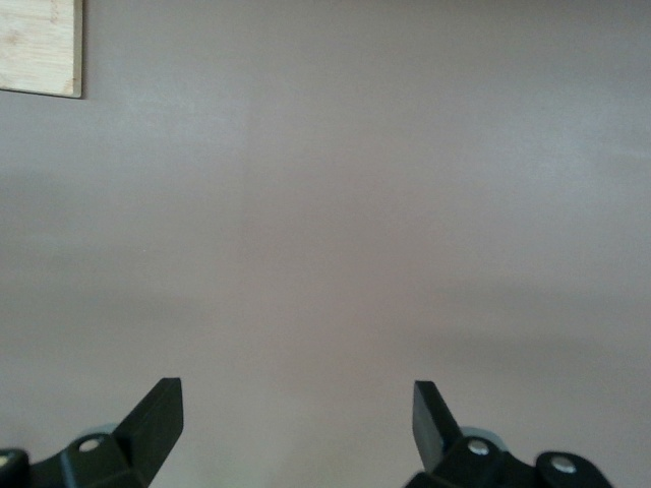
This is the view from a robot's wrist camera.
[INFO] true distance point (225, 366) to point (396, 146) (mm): 404
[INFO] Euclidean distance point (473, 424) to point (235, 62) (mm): 616
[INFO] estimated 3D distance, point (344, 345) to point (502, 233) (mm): 272
